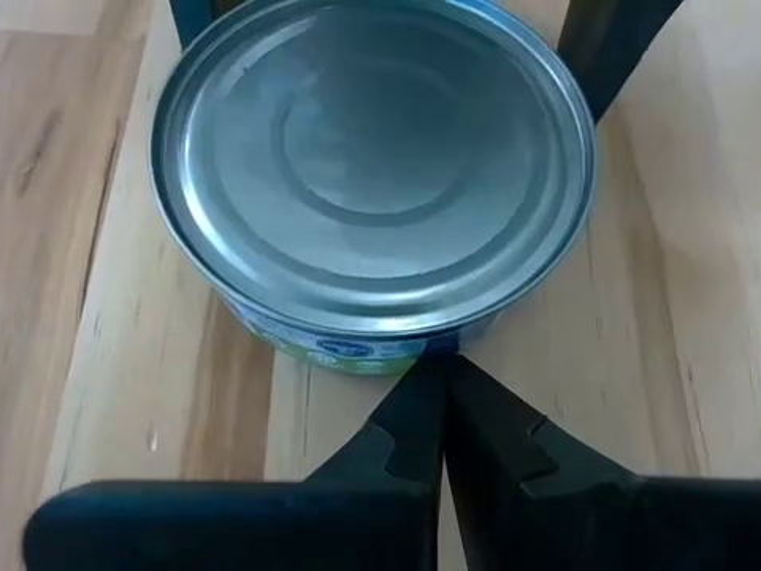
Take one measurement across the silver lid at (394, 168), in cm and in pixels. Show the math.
Actual size: about 8.1 cm
Edges: (152, 168), (593, 168)
Size in the image = 593 - 152 = 441 px
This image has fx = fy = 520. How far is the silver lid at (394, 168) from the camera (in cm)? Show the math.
Distance from the camera = focal length * actual size / size in the image = 520 * 8.1 / 441 = 9.6 cm
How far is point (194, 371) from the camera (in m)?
0.117
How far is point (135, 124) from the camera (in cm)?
14.1
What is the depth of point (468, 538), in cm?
8.1
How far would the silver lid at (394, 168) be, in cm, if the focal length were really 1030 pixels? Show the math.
Distance from the camera = focal length * actual size / size in the image = 1030 * 8.1 / 441 = 18.9 cm
